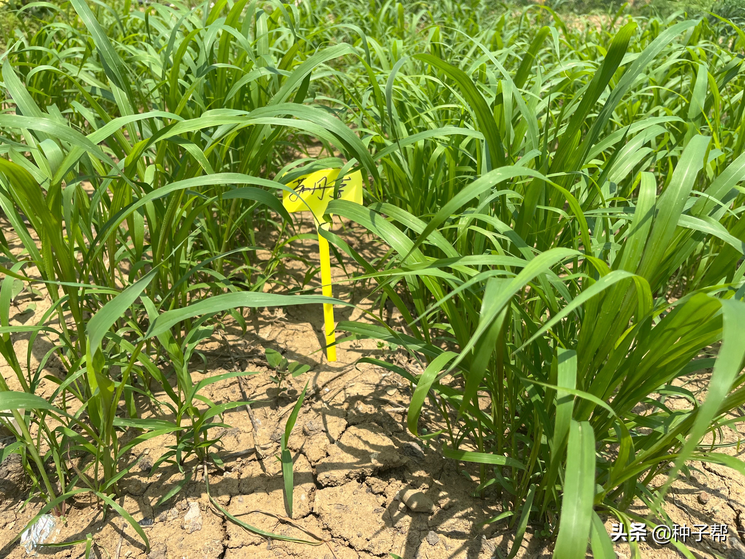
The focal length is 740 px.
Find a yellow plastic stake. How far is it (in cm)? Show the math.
Position in the image: (316, 203)
Opposite edges: (321, 171), (328, 360)
Span in the image = √((328 - 321)² + (360 - 171)²) = 189 px
Physical span ≈ 20.0 cm
Depth = focal length × physical span / span in the image = 740 × 20.0 / 189 = 78.3 cm
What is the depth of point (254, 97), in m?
0.88
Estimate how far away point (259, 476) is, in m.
0.70
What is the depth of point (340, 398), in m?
0.78
